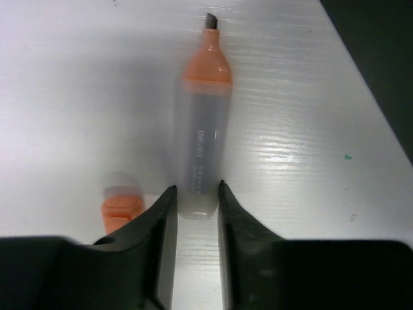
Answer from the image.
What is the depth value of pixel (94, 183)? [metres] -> ~0.149 metres
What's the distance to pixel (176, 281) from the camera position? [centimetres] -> ~19.0 centimetres
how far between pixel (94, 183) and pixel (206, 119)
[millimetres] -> ~78 millimetres
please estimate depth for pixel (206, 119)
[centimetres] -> ~12.2 centimetres
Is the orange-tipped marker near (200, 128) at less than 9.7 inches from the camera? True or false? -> true
